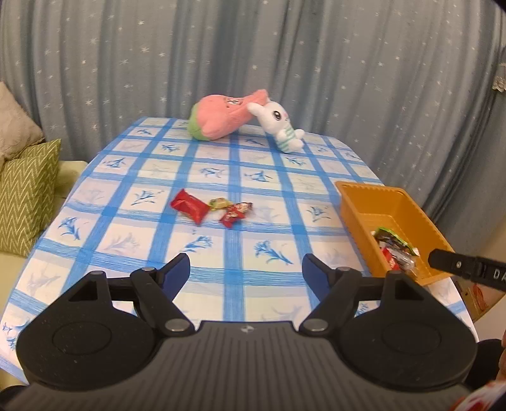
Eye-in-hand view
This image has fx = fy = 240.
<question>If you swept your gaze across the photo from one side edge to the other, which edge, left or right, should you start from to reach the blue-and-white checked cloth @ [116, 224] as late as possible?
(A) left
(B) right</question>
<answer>(B)</answer>
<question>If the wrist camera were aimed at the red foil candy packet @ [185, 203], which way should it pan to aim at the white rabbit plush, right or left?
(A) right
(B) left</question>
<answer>(A)</answer>
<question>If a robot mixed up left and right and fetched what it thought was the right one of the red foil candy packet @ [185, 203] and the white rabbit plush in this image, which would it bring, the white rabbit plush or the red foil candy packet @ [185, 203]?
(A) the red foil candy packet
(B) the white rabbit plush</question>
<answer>(A)</answer>
